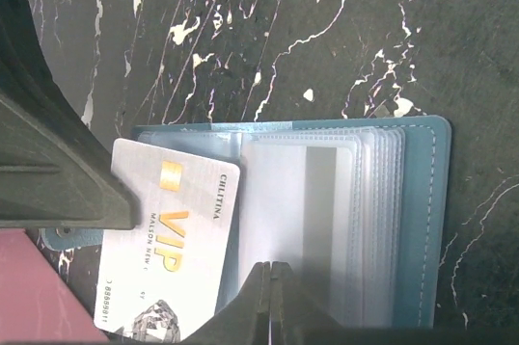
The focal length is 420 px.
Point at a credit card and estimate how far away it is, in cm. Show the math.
Pixel: (161, 257)
Opposite edges: (104, 234), (223, 256)
Apparent span = √((223 - 104)² + (256 - 234)²) = 121 px
True span ≈ 5.3 cm
Distance from the camera = focal length × true span / apparent span = 420 × 5.3 / 121 = 18.4 cm
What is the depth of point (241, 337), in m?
0.079
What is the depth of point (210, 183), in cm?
16.7
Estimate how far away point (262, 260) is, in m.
0.162
